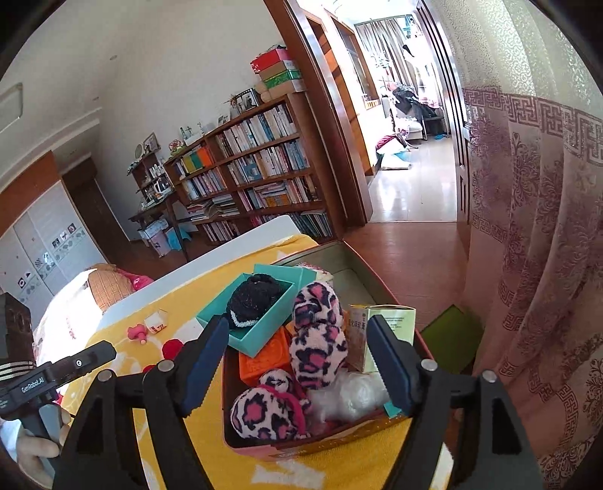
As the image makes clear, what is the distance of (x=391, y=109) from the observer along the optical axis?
3066 millimetres

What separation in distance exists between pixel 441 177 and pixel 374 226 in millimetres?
1208

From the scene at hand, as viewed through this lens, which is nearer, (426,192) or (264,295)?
(264,295)

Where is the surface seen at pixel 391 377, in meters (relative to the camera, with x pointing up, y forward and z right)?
(-0.047, 0.077, 0.037)

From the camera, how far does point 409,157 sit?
279.4cm

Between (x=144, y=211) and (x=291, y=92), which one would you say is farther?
(x=144, y=211)

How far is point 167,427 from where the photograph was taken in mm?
45

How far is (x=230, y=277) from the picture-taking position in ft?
1.563

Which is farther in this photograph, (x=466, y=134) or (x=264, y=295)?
(x=466, y=134)

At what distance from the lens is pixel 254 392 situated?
156 millimetres

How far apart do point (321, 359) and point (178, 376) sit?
0.104 m

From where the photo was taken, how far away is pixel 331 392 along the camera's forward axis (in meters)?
0.150

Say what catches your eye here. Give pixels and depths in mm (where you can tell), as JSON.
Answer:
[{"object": "small white carton", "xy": [157, 321], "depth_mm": 397}, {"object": "red tin container", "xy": [354, 432], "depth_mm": 133}, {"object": "orange block", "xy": [264, 358], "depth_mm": 208}, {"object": "yellow-green carton", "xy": [402, 321], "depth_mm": 164}, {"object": "black scrunchie", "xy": [251, 297], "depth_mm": 222}, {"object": "patterned curtain", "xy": [535, 264]}]

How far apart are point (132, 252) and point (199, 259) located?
13.972ft

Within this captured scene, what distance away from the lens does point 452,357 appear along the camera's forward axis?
0.662 metres

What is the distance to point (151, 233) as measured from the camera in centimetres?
278.7

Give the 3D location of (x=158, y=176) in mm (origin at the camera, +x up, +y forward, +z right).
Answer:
(961, 2266, -1624)

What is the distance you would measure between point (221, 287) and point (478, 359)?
81.3 centimetres
